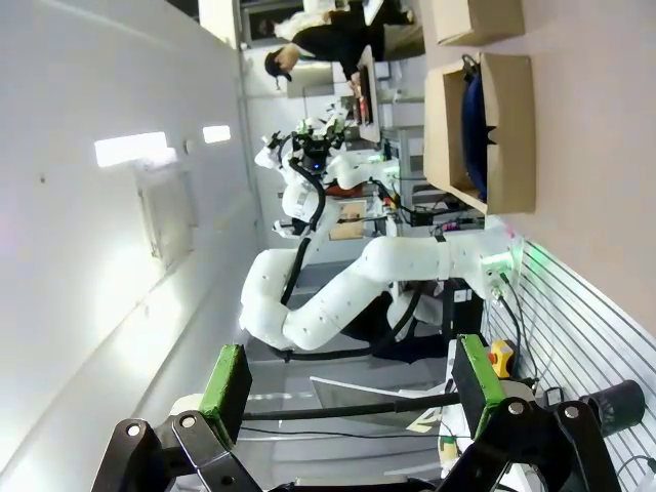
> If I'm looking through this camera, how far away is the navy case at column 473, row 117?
roughly 20.3 in
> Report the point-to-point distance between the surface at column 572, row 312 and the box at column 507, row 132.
roughly 15.5 in
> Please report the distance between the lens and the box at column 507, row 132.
roughly 18.8 in
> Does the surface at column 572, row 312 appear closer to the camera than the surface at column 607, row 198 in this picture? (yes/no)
no
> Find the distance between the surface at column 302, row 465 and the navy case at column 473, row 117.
roughly 171.1 in
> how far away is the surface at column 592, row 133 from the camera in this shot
roughly 13.5 in
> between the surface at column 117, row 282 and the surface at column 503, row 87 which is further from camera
the surface at column 117, row 282
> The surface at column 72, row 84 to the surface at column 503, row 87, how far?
roughly 90.7 in
